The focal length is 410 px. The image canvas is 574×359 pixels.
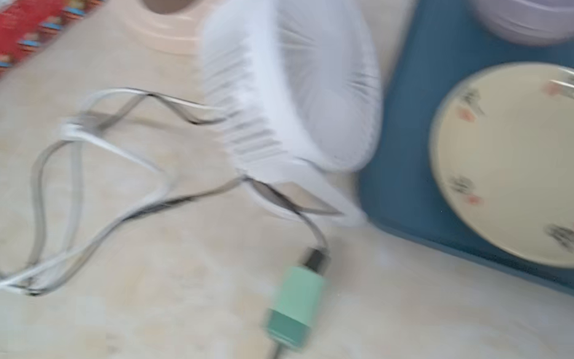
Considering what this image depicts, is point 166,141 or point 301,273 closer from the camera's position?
point 301,273

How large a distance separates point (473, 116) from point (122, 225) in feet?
0.946

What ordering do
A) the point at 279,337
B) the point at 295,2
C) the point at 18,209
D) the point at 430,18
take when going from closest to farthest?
the point at 295,2
the point at 279,337
the point at 18,209
the point at 430,18

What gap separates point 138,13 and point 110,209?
0.601 feet

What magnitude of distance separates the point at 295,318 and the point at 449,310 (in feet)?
0.356

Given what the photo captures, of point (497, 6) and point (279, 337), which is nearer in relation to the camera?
point (279, 337)

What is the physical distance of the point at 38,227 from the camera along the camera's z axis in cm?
33.2

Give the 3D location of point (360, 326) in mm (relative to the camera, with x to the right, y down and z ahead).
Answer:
(50, 95, 287)

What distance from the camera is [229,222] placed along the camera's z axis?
323 mm

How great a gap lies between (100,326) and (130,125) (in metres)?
0.164

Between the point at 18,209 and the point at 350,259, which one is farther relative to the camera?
the point at 18,209

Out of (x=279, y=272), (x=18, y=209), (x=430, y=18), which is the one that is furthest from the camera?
(x=430, y=18)

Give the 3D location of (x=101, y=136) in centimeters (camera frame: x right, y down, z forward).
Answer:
(-16.9, -3.6, 36.5)

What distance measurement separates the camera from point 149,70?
390 millimetres

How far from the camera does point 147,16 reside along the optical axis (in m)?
0.392

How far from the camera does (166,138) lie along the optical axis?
0.358m

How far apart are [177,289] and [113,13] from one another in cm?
28.2

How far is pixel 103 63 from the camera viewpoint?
0.397 m

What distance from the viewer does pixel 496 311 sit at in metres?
0.286

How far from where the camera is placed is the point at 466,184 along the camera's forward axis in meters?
0.310

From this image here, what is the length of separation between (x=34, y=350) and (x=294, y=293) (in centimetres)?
20.4

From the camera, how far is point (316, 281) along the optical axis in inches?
10.79

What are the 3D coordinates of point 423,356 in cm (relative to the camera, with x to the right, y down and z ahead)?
(9.0, 11.0, 27.8)
